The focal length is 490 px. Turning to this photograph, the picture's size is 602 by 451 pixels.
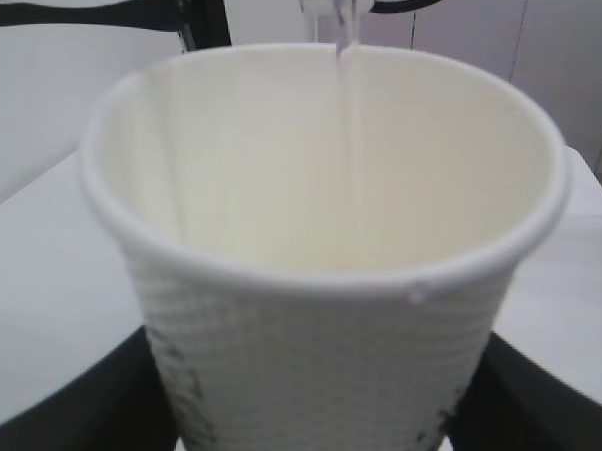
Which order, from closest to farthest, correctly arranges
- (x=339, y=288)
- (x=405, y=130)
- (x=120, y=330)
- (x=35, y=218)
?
1. (x=339, y=288)
2. (x=405, y=130)
3. (x=120, y=330)
4. (x=35, y=218)

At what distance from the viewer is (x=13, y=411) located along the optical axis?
297 millimetres

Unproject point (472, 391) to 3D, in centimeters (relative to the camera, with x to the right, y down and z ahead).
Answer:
(3.2, 3.1, 9.4)

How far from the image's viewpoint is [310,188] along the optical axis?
121 mm

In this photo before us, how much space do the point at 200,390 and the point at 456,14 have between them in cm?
150.3

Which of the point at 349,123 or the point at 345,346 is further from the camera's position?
the point at 349,123

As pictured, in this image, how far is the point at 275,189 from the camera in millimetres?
120

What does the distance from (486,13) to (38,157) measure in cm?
122.8

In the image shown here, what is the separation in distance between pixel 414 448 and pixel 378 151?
60mm

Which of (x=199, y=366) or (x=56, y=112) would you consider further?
(x=56, y=112)

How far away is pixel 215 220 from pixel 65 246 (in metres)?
0.381

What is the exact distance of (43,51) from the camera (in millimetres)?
561

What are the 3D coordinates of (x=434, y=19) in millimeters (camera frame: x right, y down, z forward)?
(381, -588, 1396)

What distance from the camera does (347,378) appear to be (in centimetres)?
6.6

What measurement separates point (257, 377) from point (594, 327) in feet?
1.174

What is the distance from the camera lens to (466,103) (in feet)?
0.306

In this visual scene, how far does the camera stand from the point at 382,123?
108 mm

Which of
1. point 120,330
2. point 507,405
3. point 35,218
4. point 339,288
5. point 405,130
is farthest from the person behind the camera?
point 35,218

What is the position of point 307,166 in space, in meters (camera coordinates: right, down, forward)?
(0.002, -0.014, 0.118)

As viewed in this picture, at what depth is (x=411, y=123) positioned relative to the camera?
10.4 cm

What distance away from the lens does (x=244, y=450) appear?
0.266 feet

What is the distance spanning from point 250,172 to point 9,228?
1.469ft

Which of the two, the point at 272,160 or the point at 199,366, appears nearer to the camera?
the point at 199,366
